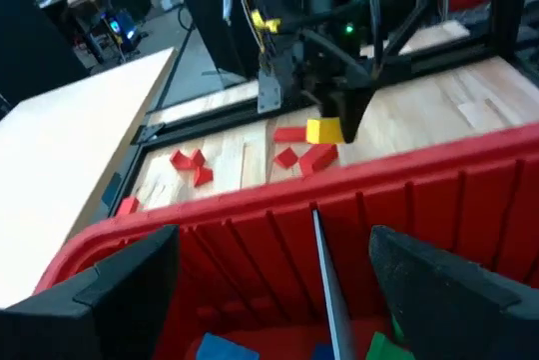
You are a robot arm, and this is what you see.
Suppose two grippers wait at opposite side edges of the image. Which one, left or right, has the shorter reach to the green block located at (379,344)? Right
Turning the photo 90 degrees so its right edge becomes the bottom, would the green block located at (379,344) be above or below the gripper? Below
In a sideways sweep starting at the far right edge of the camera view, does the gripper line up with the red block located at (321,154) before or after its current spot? Before
